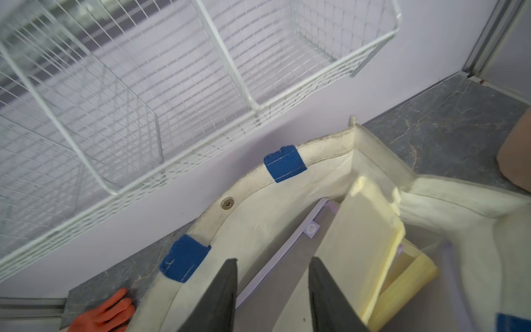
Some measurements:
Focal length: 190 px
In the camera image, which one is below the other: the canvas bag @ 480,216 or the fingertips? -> The fingertips
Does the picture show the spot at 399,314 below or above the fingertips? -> Below
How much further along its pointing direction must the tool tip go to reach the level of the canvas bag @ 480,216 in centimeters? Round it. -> Approximately 5cm
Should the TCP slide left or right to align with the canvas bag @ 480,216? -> Right
